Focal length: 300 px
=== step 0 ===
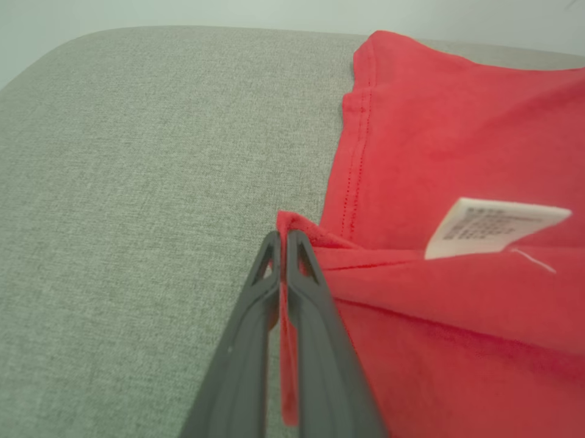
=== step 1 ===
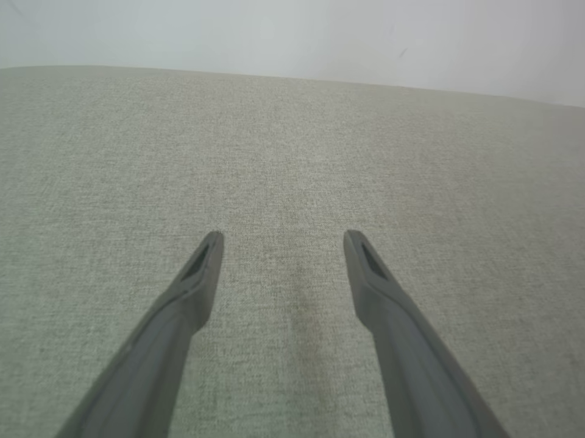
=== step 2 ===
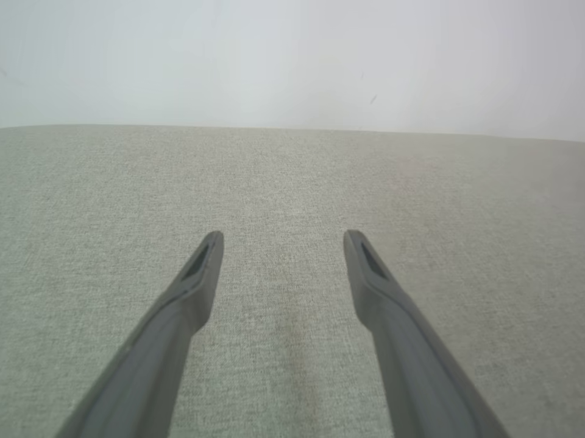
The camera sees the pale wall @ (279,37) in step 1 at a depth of 0.460 m.
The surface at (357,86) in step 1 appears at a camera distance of 0.339 m.
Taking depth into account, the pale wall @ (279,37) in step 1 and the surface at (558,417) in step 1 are 0.519 m apart.
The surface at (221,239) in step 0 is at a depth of 0.140 m.
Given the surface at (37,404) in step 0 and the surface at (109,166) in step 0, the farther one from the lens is the surface at (109,166) in step 0.
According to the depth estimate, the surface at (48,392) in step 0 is 0.107 m from the camera.
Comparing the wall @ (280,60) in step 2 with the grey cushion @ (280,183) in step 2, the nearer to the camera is the grey cushion.
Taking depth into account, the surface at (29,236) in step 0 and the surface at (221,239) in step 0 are 0.104 m apart.
